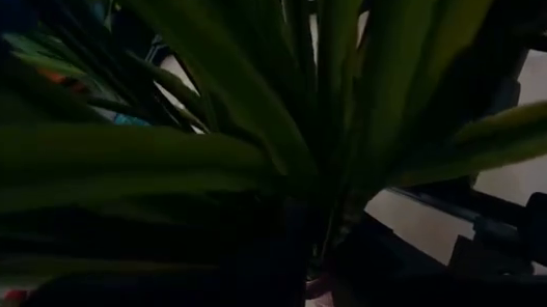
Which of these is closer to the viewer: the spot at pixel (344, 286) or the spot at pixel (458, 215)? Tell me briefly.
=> It's the spot at pixel (344, 286).
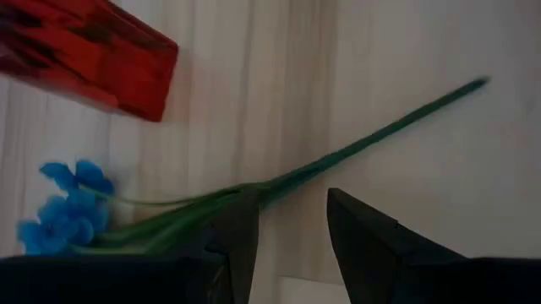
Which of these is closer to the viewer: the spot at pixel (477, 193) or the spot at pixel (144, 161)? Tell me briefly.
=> It's the spot at pixel (477, 193).
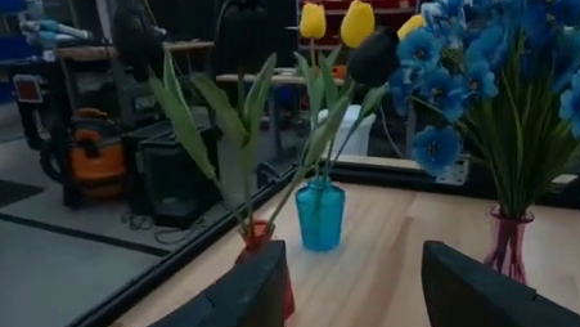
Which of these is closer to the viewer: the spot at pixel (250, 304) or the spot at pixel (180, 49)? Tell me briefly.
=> It's the spot at pixel (250, 304).
